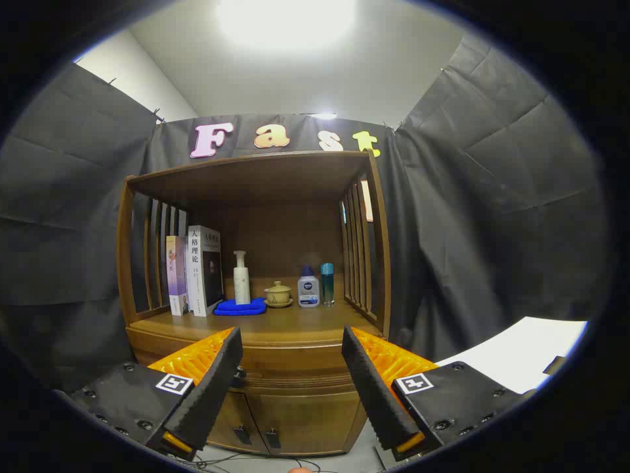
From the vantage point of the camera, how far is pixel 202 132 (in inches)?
49.68

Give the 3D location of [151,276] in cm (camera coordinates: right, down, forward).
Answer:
(-41.9, 11.4, 43.1)

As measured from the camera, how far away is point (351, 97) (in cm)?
226.2

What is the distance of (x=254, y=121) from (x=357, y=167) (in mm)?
1484

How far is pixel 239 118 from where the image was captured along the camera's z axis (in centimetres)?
143.6

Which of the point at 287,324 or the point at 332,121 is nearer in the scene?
the point at 287,324

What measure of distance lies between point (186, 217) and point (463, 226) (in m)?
1.21

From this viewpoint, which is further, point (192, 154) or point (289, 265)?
point (192, 154)

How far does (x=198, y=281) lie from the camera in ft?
1.53

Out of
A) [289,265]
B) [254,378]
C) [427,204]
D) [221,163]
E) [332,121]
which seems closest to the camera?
[254,378]

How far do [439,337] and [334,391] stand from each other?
0.81 meters

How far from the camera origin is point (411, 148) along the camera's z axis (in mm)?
1391

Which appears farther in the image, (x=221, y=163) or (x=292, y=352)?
(x=221, y=163)

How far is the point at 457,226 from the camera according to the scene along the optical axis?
0.92 meters

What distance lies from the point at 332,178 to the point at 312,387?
52.0 centimetres

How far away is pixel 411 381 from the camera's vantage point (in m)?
0.06

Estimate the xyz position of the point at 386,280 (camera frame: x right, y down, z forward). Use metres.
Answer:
(0.119, 0.081, 0.336)

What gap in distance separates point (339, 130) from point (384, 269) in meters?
1.72

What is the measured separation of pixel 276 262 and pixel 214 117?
1544mm

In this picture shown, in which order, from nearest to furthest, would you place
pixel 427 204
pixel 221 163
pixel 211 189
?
pixel 221 163 < pixel 211 189 < pixel 427 204

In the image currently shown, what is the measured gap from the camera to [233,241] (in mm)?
684

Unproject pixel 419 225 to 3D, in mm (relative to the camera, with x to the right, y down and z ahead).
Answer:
(589, -78, 1109)

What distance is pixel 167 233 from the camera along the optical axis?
20.28 inches
